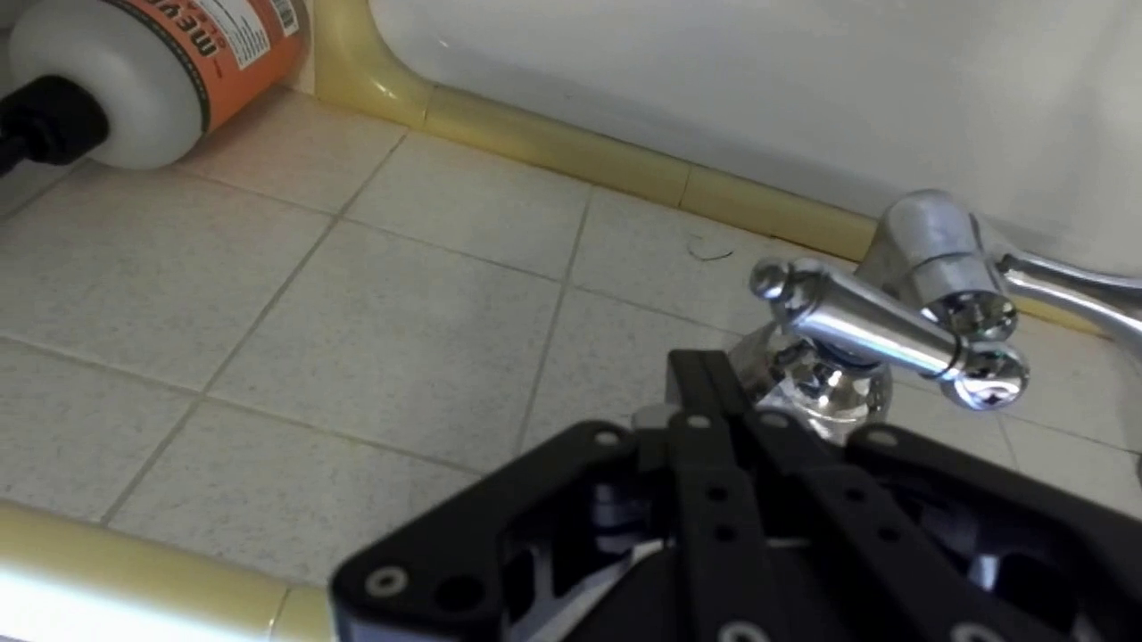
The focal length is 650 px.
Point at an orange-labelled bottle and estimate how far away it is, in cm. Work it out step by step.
Pixel: (165, 76)
Endpoints: (13, 88), (270, 88)
Size in pixels = 270 − 13 = 257 px
Physical size ≈ 10.1 cm
Depth = focal length × physical size ÷ size in pixels = 650 × 10.1 ÷ 257 = 25.5 cm
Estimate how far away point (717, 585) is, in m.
0.076
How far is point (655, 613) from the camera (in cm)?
8.3
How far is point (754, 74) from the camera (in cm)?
36.3
